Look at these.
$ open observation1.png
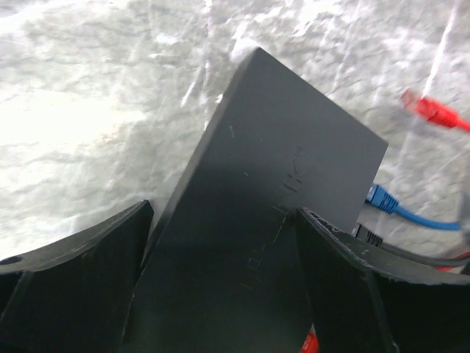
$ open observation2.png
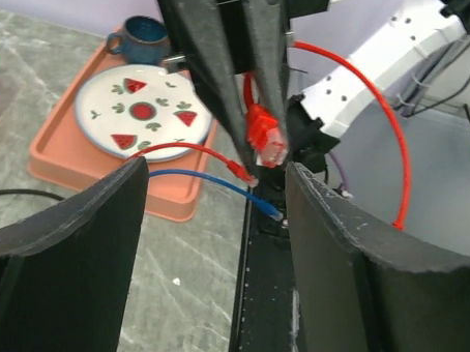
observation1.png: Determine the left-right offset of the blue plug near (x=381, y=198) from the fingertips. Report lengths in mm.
Approximately 107mm right.
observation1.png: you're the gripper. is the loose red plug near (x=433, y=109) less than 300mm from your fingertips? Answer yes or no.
Yes.
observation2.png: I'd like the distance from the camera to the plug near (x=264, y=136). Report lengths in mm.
Depth: 170mm.
